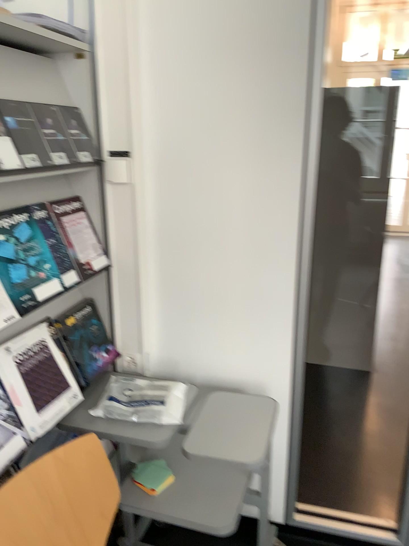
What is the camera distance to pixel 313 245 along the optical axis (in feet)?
5.07

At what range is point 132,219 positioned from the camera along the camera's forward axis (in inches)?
64.4

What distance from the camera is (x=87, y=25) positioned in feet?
4.99

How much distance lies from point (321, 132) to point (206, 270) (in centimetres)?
81

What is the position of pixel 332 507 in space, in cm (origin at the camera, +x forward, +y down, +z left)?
(201, 107, -57)

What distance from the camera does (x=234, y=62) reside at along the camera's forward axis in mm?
1439

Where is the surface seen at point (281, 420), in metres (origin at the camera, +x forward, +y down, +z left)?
(1.71, 0.58, -0.29)

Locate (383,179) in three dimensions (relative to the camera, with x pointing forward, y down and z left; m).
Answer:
(2.87, -0.56, -1.14)

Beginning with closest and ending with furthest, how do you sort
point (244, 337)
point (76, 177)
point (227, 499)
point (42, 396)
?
point (42, 396) → point (227, 499) → point (76, 177) → point (244, 337)

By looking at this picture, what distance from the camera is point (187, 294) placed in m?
1.71

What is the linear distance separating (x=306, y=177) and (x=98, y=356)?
3.13 feet

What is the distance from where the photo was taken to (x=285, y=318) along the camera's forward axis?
162 centimetres

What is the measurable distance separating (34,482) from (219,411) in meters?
0.62

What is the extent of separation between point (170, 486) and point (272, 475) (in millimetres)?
478

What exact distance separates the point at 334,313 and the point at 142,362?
5.86 feet

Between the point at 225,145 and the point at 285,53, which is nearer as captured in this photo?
the point at 285,53

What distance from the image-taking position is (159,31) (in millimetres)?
1487

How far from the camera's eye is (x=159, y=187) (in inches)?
64.1

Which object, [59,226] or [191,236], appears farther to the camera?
[191,236]

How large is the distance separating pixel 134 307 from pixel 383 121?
203 cm

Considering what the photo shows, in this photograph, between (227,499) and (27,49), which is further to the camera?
(227,499)

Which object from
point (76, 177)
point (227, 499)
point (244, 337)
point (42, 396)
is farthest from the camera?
point (244, 337)

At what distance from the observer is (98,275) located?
5.52ft
